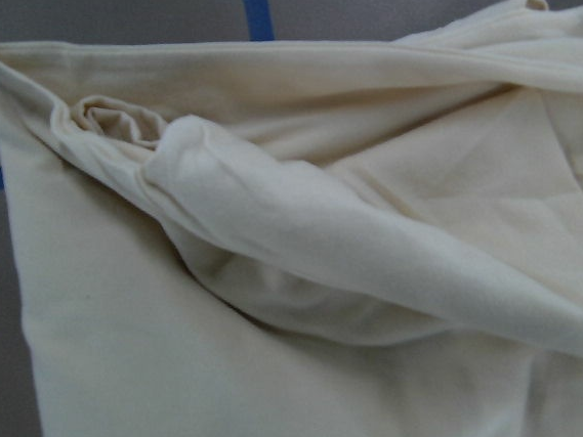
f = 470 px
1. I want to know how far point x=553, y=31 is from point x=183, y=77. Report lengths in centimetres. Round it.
~16 cm
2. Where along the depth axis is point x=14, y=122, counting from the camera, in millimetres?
Depth: 212 mm.
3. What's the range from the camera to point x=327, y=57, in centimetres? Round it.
Close to 20 cm.
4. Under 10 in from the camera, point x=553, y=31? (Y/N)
Y
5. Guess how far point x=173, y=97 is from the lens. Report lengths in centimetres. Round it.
Close to 21 cm.
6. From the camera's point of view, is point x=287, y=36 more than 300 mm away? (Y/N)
N
